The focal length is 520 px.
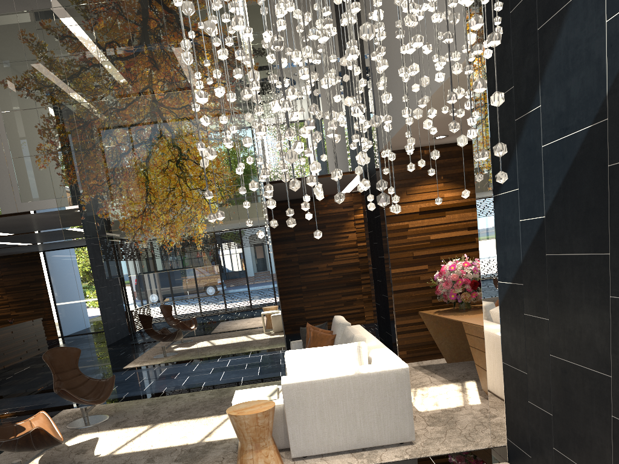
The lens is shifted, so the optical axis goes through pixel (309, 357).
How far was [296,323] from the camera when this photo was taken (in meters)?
11.3

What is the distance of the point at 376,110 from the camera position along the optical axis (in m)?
6.45

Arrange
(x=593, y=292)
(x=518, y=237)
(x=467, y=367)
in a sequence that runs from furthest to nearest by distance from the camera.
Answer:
1. (x=467, y=367)
2. (x=518, y=237)
3. (x=593, y=292)

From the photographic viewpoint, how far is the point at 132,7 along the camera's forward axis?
21.6 ft

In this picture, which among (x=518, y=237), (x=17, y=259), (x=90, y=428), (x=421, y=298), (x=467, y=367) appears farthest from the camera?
(x=17, y=259)

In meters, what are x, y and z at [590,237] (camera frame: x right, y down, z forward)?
(1.30, -0.55, 2.40)

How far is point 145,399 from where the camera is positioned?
23.2 feet

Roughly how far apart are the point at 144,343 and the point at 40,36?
427 cm

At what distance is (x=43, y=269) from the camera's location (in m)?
16.5

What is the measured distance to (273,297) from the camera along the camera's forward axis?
8.29 meters

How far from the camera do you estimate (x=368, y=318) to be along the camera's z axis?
37.3 ft

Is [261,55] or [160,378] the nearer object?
[261,55]

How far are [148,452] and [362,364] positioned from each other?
7.22ft

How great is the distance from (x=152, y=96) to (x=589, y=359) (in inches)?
253

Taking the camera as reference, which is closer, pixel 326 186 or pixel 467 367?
pixel 467 367

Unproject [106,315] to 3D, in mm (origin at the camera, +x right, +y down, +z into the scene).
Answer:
(-3186, -662, 8189)

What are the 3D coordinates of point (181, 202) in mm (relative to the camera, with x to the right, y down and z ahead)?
(-1739, -2101, 7057)

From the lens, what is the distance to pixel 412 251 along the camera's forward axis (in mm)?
6907

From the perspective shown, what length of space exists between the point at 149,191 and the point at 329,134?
5.54 m

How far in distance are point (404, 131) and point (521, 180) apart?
9.75 ft

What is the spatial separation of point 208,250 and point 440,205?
3546 mm

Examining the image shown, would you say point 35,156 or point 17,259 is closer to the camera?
point 35,156

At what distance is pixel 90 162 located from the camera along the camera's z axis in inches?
272
